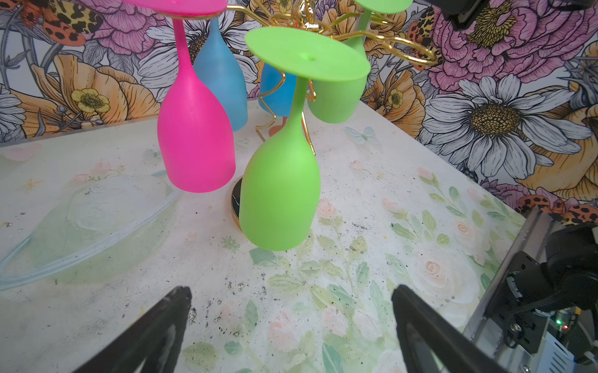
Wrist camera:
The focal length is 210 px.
- more distant: pixel [241, 257] or pixel [169, 57]: Pixel [169, 57]
- depth reading for pixel [257, 349]: 11 inches
- depth at pixel [320, 54]: 5 inches
- estimated depth of pixel [130, 221]: 14 inches
- further back: pixel [405, 200] or pixel [323, 325]: Pixel [405, 200]
- distance pixel [257, 349] to pixel [130, 221]: 11 inches
